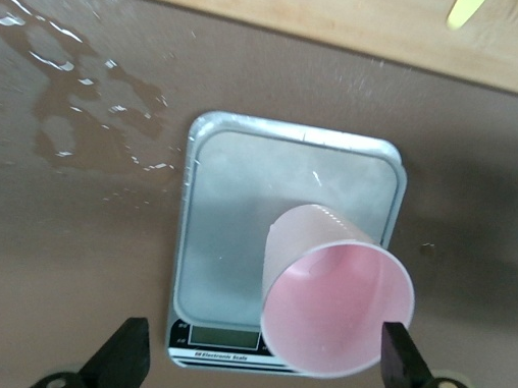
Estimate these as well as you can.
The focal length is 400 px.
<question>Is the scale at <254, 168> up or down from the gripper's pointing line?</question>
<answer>up</answer>
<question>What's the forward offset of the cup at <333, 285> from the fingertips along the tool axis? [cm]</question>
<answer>9.9</answer>
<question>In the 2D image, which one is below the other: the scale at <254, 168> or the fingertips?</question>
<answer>The fingertips.</answer>
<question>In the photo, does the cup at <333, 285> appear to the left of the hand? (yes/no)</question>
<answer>No.</answer>
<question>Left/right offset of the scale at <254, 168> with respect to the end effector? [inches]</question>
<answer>0.5 left</answer>
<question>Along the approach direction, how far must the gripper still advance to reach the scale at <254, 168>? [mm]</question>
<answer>93</answer>
